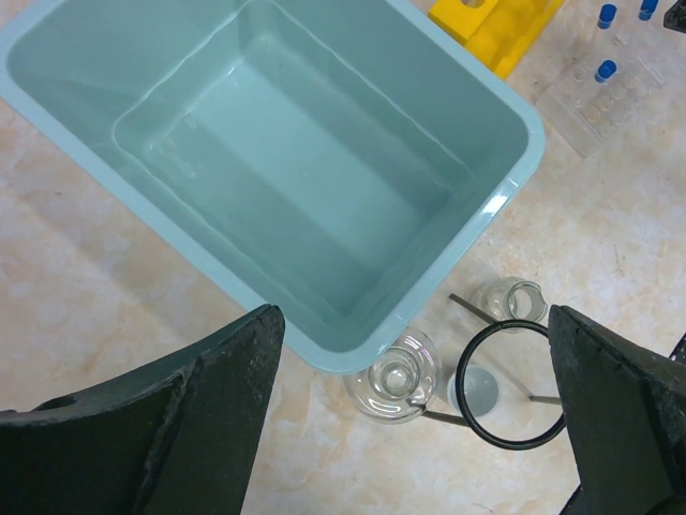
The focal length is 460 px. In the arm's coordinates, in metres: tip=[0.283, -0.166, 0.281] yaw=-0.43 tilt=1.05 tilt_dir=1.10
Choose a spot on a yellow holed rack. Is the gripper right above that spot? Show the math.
Yellow holed rack: pixel (492, 43)
Going straight down, the gripper lands at: (397, 328)
Error right in the picture ~ 0.094 m
Error up in the picture ~ 0.277 m
Picture right, in the arm's axes = (cos(yaw), sin(yaw)) = (cos(-0.43), sin(-0.43)) = (0.909, -0.417)
Picture up, in the arm's axes = (-sin(yaw), cos(yaw)) = (0.417, 0.909)
Move = error right * picture right + error up * picture up = 0.094 * (0.909, -0.417) + 0.277 * (0.417, 0.909) = (0.201, 0.213) m
Goal = tip + move = (0.283, -0.166) + (0.201, 0.213) = (0.484, 0.047) m
Length of the move = sqrt(0.201**2 + 0.213**2) = 0.293 m
Lined up (within 0.02 m)? 0.293 >= 0.02, so no
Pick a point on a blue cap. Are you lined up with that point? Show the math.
Blue cap: pixel (606, 70)
Going straight down, the gripper lands at: (397, 328)
Error right in the picture ~ 0.215 m
Error up in the picture ~ 0.265 m
Picture right, in the arm's axes = (cos(yaw), sin(yaw)) = (cos(-0.43), sin(-0.43)) = (0.909, -0.417)
Picture up, in the arm's axes = (-sin(yaw), cos(yaw)) = (0.417, 0.909)
Move = error right * picture right + error up * picture up = 0.215 * (0.909, -0.417) + 0.265 * (0.417, 0.909) = (0.306, 0.151) m
Goal = tip + move = (0.283, -0.166) + (0.306, 0.151) = (0.589, -0.015) m
Length of the move = sqrt(0.306**2 + 0.151**2) = 0.341 m
Lined up (within 0.02 m)? 0.341 >= 0.02, so no
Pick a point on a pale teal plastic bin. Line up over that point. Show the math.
Pale teal plastic bin: pixel (294, 128)
Going straight down, the gripper lands at: (397, 328)
Error right in the picture ~ -0.092 m
Error up in the picture ~ 0.184 m
Picture right, in the arm's axes = (cos(yaw), sin(yaw)) = (cos(-0.43), sin(-0.43)) = (0.909, -0.417)
Picture up, in the arm's axes = (-sin(yaw), cos(yaw)) = (0.417, 0.909)
Move = error right * picture right + error up * picture up = -0.092 * (0.909, -0.417) + 0.184 * (0.417, 0.909) = (-0.007, 0.206) m
Goal = tip + move = (0.283, -0.166) + (-0.007, 0.206) = (0.276, 0.040) m
Length of the move = sqrt((-0.007)**2 + 0.206**2) = 0.206 m
Lined up before the move (within 0.02 m)? 0.206 >= 0.02, so no
